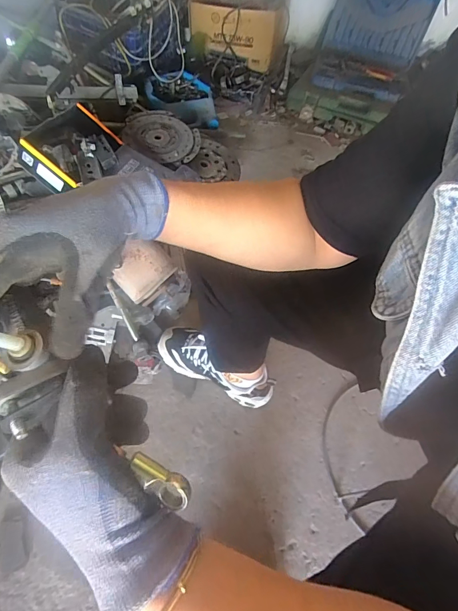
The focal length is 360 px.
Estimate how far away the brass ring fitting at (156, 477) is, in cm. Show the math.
Opposite edges: (129, 463), (190, 496)
Real size ≈ 4.0 cm
Size in pixels = √((190 − 129)² + (496 − 463)²) = 69 px
Depth = focal length × real size / size in pixels = 360 × 4.0 / 69 = 20.9 cm
